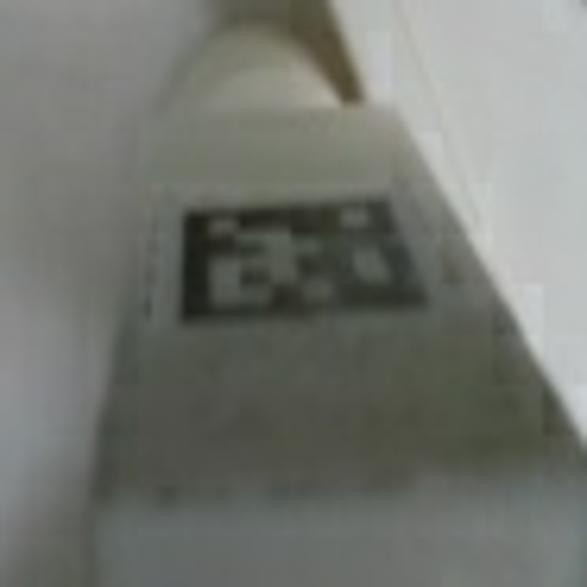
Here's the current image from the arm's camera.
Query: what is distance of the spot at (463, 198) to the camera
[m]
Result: 0.131 m
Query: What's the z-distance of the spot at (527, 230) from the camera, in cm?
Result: 13.2 cm
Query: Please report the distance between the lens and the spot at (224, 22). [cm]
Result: 15.0 cm
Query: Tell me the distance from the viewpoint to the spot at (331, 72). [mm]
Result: 146 mm
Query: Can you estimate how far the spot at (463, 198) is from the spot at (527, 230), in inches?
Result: 0.3 in
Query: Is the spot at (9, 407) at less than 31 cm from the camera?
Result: yes
